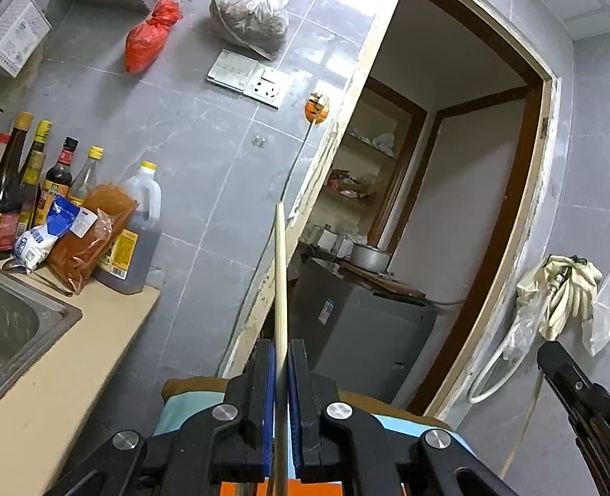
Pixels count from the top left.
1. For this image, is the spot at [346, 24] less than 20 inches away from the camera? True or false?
false
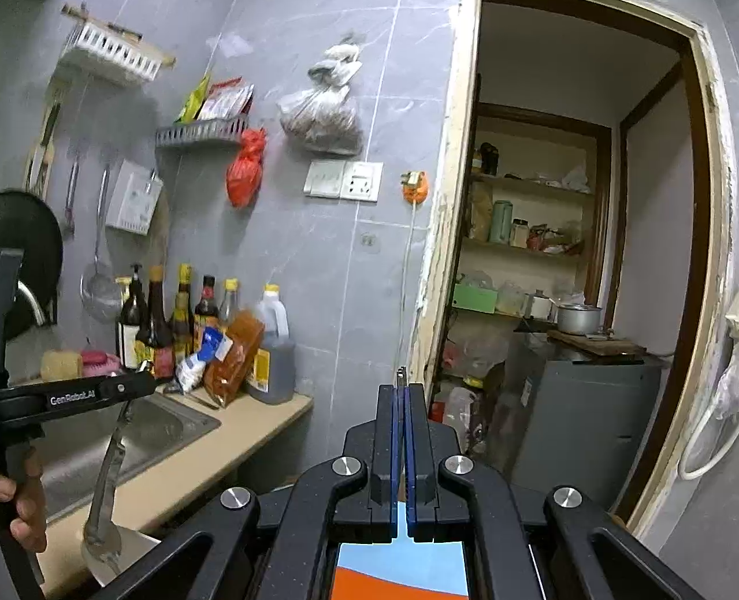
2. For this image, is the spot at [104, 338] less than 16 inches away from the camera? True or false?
false
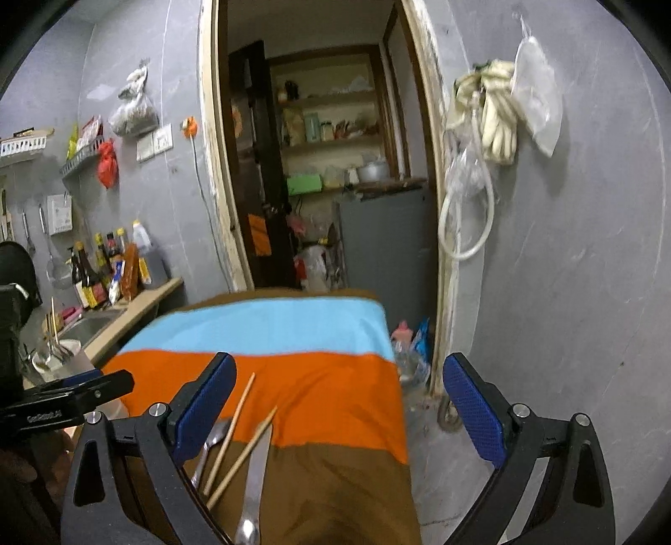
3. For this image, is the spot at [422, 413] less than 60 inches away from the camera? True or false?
true
